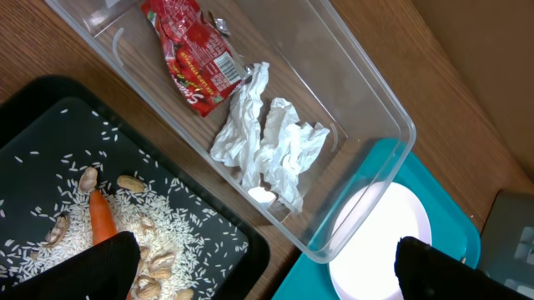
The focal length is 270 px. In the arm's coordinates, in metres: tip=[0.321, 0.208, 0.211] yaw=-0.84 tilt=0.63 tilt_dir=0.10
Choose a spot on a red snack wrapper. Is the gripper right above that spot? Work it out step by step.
Red snack wrapper: at (204, 69)
Where the gripper would land: (188, 189)
Gap right in the image ≈ 0.011 m
Gap up in the image ≈ 0.126 m
Image right, in the arm's axes = (cos(yaw), sin(yaw)) = (cos(-0.84), sin(-0.84)) = (0.667, -0.745)
Image up, in the arm's axes = (-sin(yaw), cos(yaw)) = (0.745, 0.667)
Move = gap right × image right + gap up × image up = 0.011 × (0.667, -0.745) + 0.126 × (0.745, 0.667) = (0.101, 0.076) m
Target = tip + move = (0.321, 0.208) + (0.101, 0.076) = (0.422, 0.284) m
Distance to move = √(0.101² + 0.076²) = 0.126 m
Lined up (within 0.02 m)? 0.126 ≥ 0.02, so no
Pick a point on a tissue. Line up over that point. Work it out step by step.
Tissue: at (236, 145)
Where the gripper would land: (188, 189)
Gap right in the image ≈ 0.048 m
Gap up in the image ≈ 0.049 m
Image right, in the arm's axes = (cos(yaw), sin(yaw)) = (cos(-0.84), sin(-0.84)) = (0.667, -0.745)
Image up, in the arm's axes = (-sin(yaw), cos(yaw)) = (0.745, 0.667)
Move = gap right × image right + gap up × image up = 0.048 × (0.667, -0.745) + 0.049 × (0.745, 0.667) = (0.069, -0.003) m
Target = tip + move = (0.321, 0.208) + (0.069, -0.003) = (0.390, 0.205) m
Distance to move = √(0.069² + (-0.003)²) = 0.069 m
Lined up before moving (within 0.02 m)? 0.069 ≥ 0.02, so no
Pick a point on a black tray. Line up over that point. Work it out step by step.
Black tray: at (54, 92)
Where the gripper would land: (188, 189)
Gap right in the image ≈ -0.123 m
Gap up in the image ≈ 0.092 m
Image right, in the arm's axes = (cos(yaw), sin(yaw)) = (cos(-0.84), sin(-0.84)) = (0.667, -0.745)
Image up, in the arm's axes = (-sin(yaw), cos(yaw)) = (0.745, 0.667)
Move = gap right × image right + gap up × image up = -0.123 × (0.667, -0.745) + 0.092 × (0.745, 0.667) = (-0.014, 0.153) m
Target = tip + move = (0.321, 0.208) + (-0.014, 0.153) = (0.307, 0.361) m
Distance to move = √((-0.014)² + 0.153²) = 0.154 m
Lined up before moving (within 0.02 m)? 0.154 ≥ 0.02, so no
